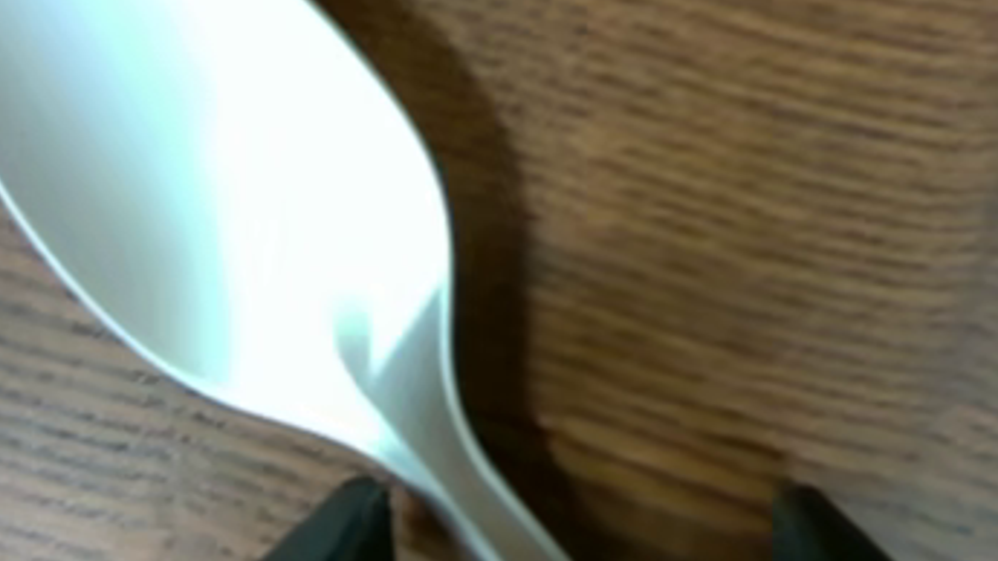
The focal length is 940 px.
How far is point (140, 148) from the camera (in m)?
0.095
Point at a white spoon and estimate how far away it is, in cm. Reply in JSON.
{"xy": [198, 146], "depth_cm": 9.4}
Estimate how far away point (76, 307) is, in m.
0.101
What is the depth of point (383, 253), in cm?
9.5
